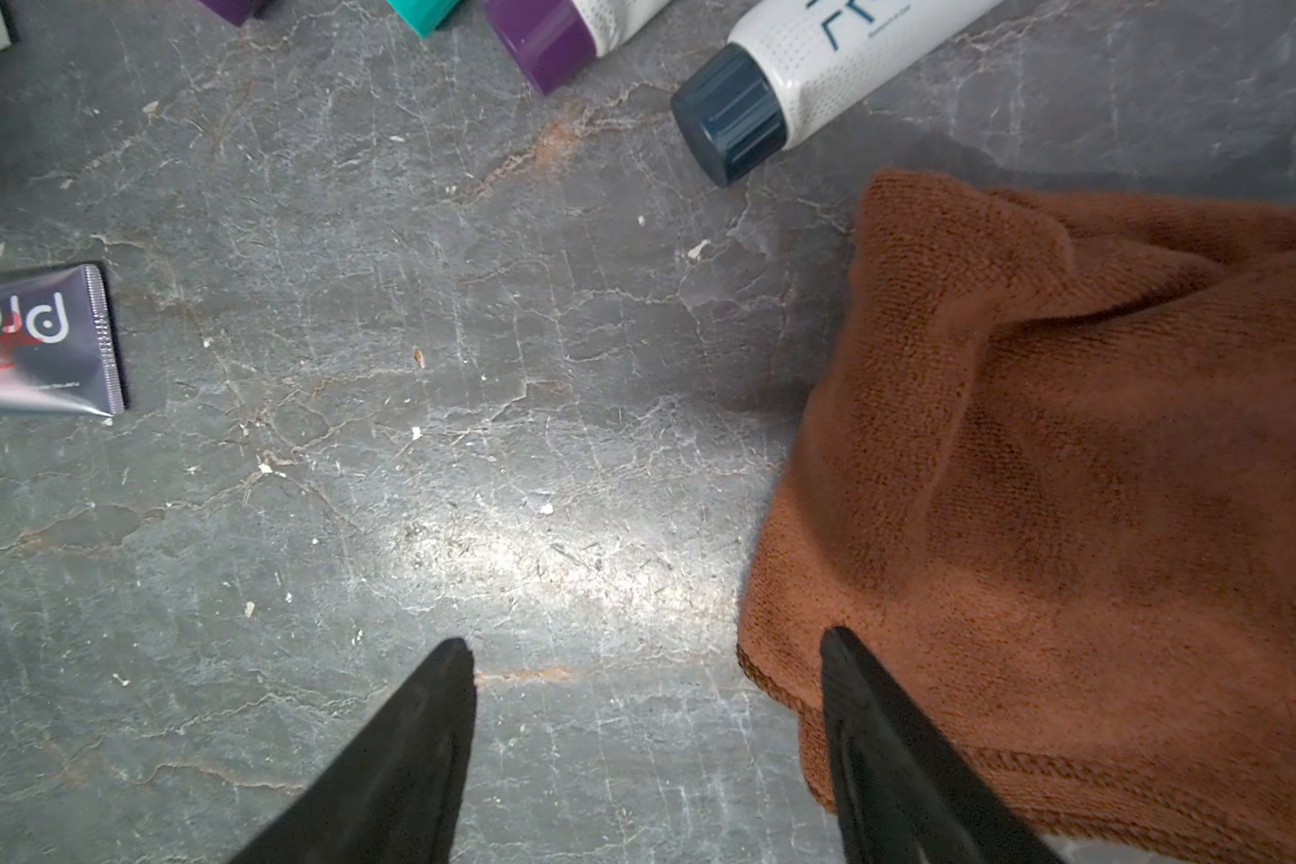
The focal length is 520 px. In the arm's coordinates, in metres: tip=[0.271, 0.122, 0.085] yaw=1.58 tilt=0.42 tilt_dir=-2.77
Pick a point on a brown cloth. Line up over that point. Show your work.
Brown cloth: pixel (1080, 504)
Spot straight below the gripper: (682, 541)
Offset right in the picture ≈ 0.102 m
Offset up in the picture ≈ 0.023 m
Picture right, in the arm's axes = (cos(yaw), sin(yaw)) = (cos(1.58), sin(1.58)) = (-0.009, 1.000)
Picture up, in the arm's axes = (-sin(yaw), cos(yaw)) = (-1.000, -0.009)
Move = offset right · picture right + offset up · picture up = 0.102 · (-0.009, 1.000) + 0.023 · (-1.000, -0.009) = (-0.024, 0.102) m
New position = tip + move = (0.271, 0.122) + (-0.024, 0.102) = (0.247, 0.224) m
Length of the move = √((-0.024)² + 0.102²) = 0.105 m
Already lined up (within 0.02 m)? 0.105 ≥ 0.02, so no
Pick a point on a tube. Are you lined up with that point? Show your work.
Tube: pixel (876, 3)
Spot straight below the gripper: (682, 541)
Offset right in the picture ≈ 0.046 m
Offset up in the picture ≈ 0.134 m
Picture right, in the arm's axes = (cos(yaw), sin(yaw)) = (cos(1.58), sin(1.58)) = (-0.009, 1.000)
Picture up, in the arm's axes = (-sin(yaw), cos(yaw)) = (-1.000, -0.009)
Move = offset right · picture right + offset up · picture up = 0.046 · (-0.009, 1.000) + 0.134 · (-1.000, -0.009) = (-0.134, 0.045) m
New position = tip + move = (0.271, 0.122) + (-0.134, 0.045) = (0.137, 0.167) m
Length of the move = √((-0.134)² + 0.045²) = 0.141 m
Lined up (within 0.02 m)? 0.141 ≥ 0.02, so no
